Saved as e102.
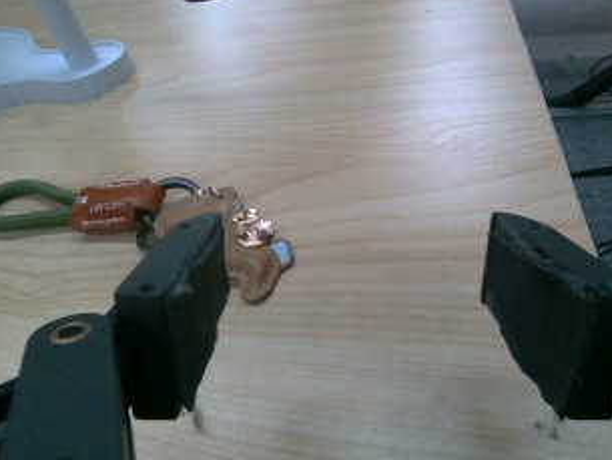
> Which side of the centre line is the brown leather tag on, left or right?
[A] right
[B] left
B
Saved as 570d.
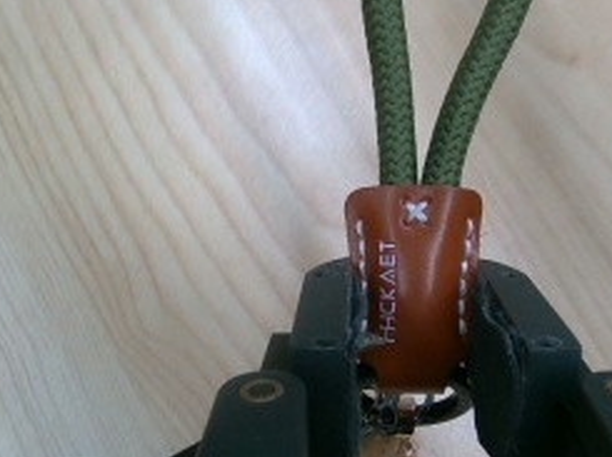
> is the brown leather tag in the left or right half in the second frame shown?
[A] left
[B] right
B
